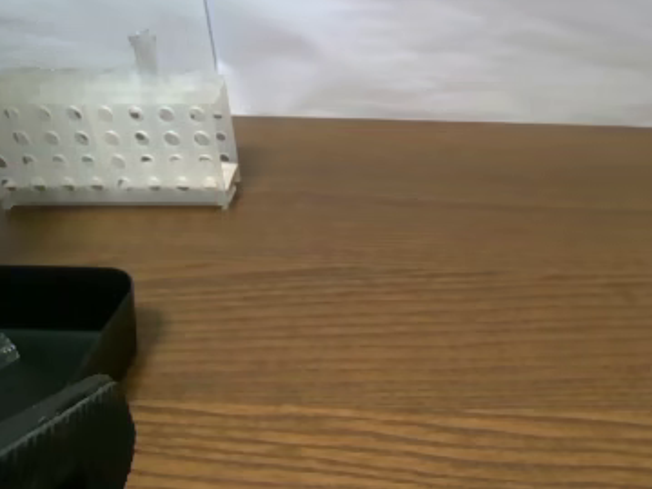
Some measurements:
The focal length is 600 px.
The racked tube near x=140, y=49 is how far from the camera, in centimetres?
46 centimetres

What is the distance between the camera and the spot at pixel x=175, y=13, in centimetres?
59 centimetres

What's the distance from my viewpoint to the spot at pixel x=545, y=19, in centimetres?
54 centimetres

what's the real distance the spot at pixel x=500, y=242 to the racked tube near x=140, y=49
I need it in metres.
0.30 metres

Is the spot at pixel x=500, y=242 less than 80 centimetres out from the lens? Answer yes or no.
yes

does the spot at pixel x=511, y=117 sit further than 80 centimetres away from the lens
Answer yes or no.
no

